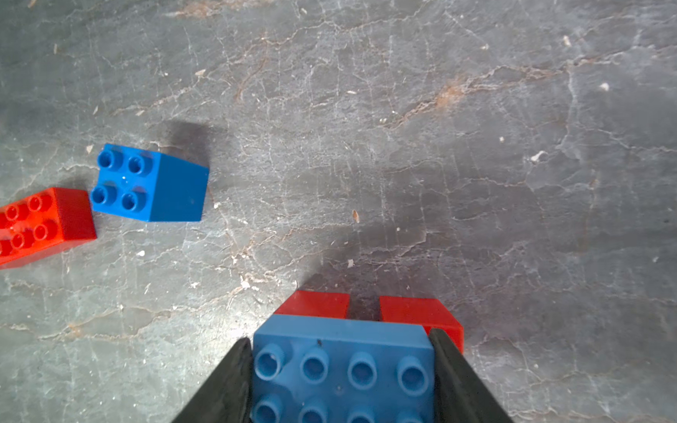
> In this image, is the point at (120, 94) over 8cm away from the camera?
Yes.
